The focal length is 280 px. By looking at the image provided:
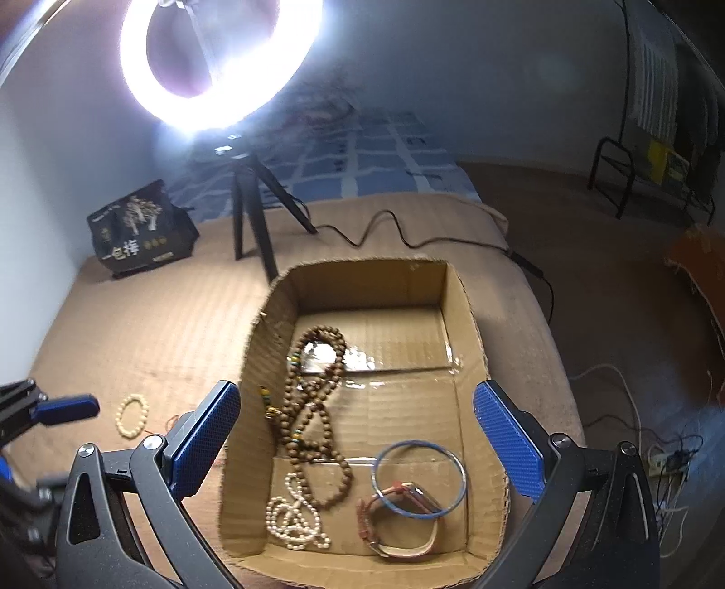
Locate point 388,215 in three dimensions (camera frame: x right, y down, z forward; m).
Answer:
(0.050, -0.135, 0.424)

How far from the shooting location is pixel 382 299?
28.6 centimetres

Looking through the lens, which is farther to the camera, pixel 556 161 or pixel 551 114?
pixel 556 161

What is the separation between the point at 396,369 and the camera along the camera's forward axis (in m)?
0.241

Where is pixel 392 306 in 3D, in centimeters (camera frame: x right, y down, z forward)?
(3.7, 0.6, 29.0)

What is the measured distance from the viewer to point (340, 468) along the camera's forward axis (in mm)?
187

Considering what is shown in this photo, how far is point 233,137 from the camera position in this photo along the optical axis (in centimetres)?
25.4

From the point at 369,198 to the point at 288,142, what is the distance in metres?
0.645

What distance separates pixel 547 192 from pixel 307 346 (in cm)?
146.8

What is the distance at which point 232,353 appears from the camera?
0.283 metres

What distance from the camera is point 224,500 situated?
0.423 feet

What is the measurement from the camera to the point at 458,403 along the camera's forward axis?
214 millimetres

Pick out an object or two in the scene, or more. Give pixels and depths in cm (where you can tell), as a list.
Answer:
- brown strap (399, 526): 15.0 cm
- bed (150, 326): 32.4 cm
- black metal rack (621, 177)
- cream bead bracelet (132, 415)
- blue bangle (419, 476)
- long brown bead necklace (317, 399)

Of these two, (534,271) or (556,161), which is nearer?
(534,271)

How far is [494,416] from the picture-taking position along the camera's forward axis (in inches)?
3.43

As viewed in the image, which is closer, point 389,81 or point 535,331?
point 535,331

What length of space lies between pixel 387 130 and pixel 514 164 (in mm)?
992

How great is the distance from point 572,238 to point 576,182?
74.5 cm
